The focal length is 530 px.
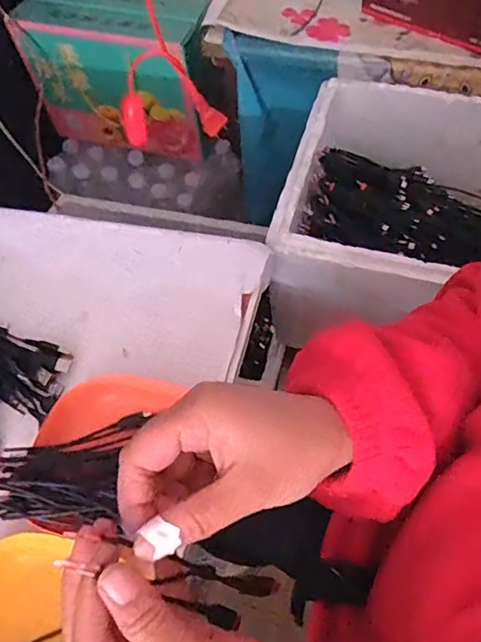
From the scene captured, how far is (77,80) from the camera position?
1.051 m

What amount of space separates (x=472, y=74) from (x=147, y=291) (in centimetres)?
54.2

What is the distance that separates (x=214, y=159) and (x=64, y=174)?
302mm

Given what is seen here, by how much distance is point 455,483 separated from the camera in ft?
0.984

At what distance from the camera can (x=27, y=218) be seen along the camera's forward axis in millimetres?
658

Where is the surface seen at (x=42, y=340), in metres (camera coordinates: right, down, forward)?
(-0.186, 0.021, 0.551)

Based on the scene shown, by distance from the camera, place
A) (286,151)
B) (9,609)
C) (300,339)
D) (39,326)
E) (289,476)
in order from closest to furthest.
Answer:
1. (289,476)
2. (9,609)
3. (39,326)
4. (300,339)
5. (286,151)

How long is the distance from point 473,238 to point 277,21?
437 mm

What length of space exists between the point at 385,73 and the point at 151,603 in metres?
0.741

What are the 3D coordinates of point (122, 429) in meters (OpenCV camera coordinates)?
(-0.099, 0.095, 0.480)

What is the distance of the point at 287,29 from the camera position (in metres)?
0.785

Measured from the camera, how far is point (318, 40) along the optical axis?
0.780 meters

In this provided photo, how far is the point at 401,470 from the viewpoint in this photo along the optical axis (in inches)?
11.07

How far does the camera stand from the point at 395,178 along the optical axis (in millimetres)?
692

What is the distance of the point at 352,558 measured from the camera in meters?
0.400

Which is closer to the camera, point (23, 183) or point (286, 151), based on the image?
point (286, 151)

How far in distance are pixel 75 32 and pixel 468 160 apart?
693 millimetres

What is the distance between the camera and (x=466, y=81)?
72.5cm

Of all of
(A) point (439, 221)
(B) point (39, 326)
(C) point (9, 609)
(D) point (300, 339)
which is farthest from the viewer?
(D) point (300, 339)

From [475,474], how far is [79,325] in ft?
1.347

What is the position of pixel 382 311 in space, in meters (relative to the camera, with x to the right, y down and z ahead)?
(0.183, -0.011, 0.659)

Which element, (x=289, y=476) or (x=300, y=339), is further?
(x=300, y=339)

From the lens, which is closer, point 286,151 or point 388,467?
point 388,467
